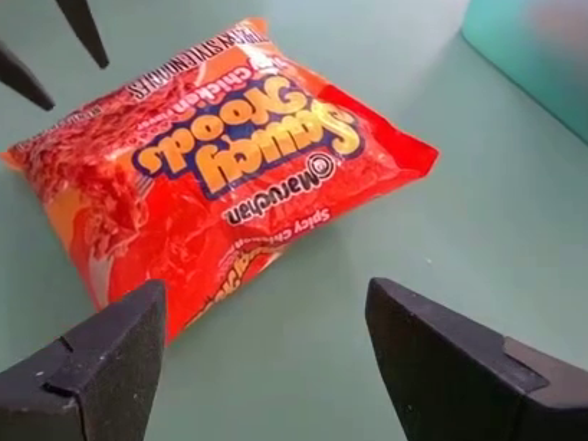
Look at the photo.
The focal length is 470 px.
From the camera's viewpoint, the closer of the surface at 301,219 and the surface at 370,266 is the surface at 301,219.
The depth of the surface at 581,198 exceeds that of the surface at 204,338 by 58 mm.
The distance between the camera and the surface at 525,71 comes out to 264 mm.
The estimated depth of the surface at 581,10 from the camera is 224 mm.
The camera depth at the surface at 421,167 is 195 mm.
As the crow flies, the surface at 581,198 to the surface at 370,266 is 113 mm.
